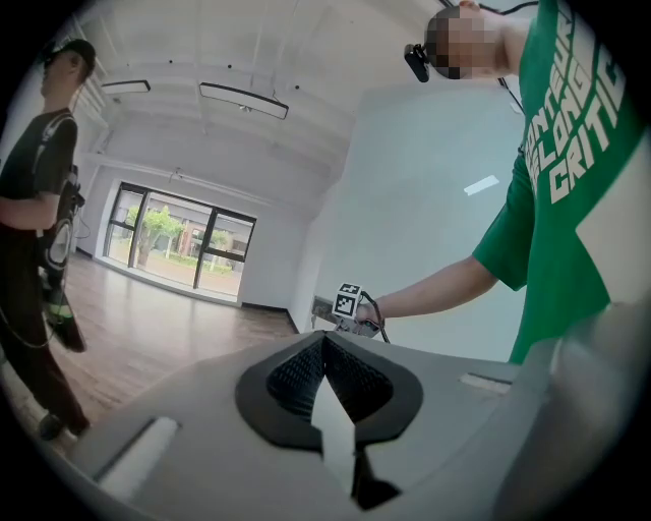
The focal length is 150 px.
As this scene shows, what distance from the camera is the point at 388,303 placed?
0.40 m

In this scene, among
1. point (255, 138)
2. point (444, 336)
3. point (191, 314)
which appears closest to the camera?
point (444, 336)

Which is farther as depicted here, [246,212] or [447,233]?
[246,212]

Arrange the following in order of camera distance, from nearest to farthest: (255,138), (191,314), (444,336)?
(444,336) → (191,314) → (255,138)

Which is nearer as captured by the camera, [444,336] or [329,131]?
[444,336]

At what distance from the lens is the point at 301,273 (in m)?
2.77

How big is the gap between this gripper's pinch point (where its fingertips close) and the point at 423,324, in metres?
0.86

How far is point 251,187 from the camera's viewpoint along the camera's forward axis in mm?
2620

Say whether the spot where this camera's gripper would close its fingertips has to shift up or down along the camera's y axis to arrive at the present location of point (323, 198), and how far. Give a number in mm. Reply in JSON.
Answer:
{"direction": "up", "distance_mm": 1161}

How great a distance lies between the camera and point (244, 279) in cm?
275.6

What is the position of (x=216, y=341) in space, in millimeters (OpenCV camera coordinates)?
(-1309, 1013, 1494)

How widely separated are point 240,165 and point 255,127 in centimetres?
80.3

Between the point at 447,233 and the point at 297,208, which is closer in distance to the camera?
the point at 447,233

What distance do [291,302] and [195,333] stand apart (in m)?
1.71

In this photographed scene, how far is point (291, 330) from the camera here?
91.91 inches

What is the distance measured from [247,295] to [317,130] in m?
3.35

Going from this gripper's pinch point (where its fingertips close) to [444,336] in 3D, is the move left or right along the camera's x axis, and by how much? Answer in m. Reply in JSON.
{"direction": "right", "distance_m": 0.584}

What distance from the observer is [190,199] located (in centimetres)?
244.6

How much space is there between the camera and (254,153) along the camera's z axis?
257.0 centimetres

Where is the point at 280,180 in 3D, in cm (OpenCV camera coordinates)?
(-87.8, -152.1, 278.8)

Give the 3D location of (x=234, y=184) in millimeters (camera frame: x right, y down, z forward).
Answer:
(-1704, -1379, 2503)

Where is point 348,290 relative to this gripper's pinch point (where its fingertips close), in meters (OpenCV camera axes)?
(0.060, 0.042, 0.324)

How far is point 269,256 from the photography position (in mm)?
2887

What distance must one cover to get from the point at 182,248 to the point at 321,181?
323.0cm

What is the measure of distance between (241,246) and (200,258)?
2.913ft

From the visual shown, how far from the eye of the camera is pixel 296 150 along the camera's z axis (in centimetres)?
276.4

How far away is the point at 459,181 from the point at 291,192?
9.100 feet
